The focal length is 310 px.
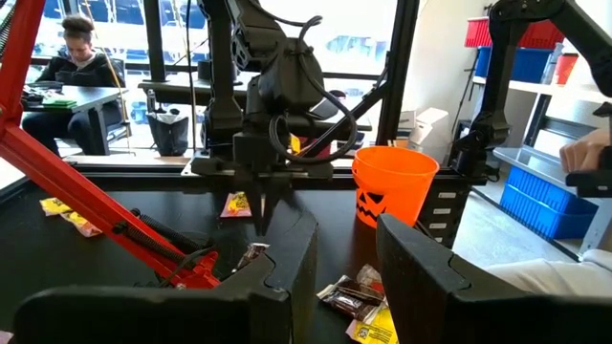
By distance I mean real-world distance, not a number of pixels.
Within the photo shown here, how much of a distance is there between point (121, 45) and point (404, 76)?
294.0cm

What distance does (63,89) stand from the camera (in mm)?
1978

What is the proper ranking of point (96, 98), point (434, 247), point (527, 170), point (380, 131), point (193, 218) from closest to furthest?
point (434, 247), point (193, 218), point (380, 131), point (96, 98), point (527, 170)

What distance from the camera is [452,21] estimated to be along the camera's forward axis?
10.022ft

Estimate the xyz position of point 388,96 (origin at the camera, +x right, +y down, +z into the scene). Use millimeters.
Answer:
(169, -165, 654)

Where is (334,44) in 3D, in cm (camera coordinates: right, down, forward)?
(25.9, -132.9, 314.3)

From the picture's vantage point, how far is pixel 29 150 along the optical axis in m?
0.225

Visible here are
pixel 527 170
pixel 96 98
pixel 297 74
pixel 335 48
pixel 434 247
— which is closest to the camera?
pixel 434 247

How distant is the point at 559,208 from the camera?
2.066m

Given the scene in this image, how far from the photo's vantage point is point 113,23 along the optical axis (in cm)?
265.1

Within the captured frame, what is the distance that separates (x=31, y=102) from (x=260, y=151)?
1.847m

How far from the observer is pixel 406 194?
50.1 cm

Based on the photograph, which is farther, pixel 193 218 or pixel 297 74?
pixel 193 218

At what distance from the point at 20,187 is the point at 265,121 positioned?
527 mm

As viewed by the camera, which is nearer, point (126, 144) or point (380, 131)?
point (380, 131)

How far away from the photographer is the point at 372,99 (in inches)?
25.90

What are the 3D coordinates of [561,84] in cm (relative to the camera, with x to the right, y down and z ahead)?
(154.5, -55.3, 187.1)

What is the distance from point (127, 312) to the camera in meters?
0.036

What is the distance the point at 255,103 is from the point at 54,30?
3.163 m

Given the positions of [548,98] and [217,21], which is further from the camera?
[548,98]

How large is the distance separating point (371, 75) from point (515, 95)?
1.361m

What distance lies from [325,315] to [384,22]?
333.7 cm

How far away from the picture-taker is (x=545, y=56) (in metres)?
1.968
